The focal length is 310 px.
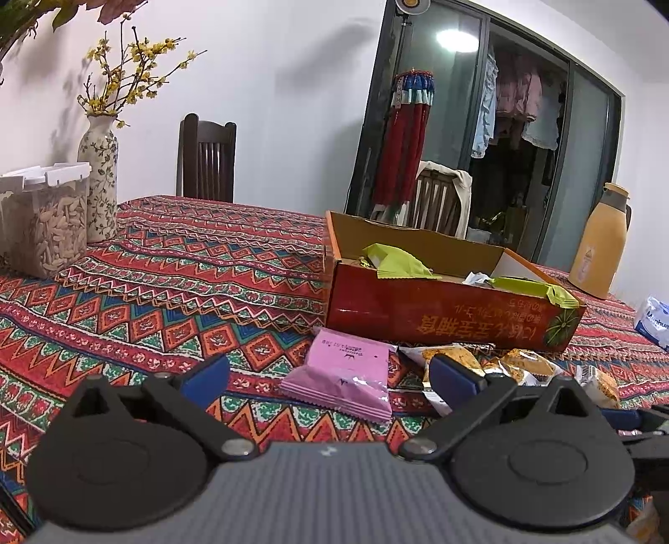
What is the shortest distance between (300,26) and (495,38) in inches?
65.85

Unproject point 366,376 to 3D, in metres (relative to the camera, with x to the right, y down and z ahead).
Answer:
(0.026, 0.067, 0.209)

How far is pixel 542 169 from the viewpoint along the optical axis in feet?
10.125

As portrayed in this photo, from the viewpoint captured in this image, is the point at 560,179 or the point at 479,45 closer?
the point at 479,45

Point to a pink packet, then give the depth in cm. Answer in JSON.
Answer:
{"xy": [343, 373], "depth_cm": 20.8}

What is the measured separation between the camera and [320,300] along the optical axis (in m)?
0.344

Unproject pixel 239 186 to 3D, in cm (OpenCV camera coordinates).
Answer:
(-44.4, -45.8, 144.3)

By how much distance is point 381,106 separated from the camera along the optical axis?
5.142 feet

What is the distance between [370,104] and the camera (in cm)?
167.9

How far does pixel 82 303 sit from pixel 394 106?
5.397ft

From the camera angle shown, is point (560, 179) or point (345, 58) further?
point (560, 179)

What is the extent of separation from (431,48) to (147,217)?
218.7 cm

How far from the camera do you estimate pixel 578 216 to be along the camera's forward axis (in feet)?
6.727

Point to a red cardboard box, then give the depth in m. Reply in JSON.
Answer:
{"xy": [439, 318], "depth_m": 0.281}

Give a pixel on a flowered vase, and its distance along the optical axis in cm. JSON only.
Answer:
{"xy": [98, 184], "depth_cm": 34.3}

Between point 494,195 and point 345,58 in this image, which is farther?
point 494,195

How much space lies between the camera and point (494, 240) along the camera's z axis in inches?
143.01

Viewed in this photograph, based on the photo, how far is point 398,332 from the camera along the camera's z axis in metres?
0.287

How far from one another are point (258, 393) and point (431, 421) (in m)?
0.124

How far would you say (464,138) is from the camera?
1.898m

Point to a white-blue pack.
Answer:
(654,322)

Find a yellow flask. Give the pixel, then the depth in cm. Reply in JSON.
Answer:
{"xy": [598, 247], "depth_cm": 59.1}
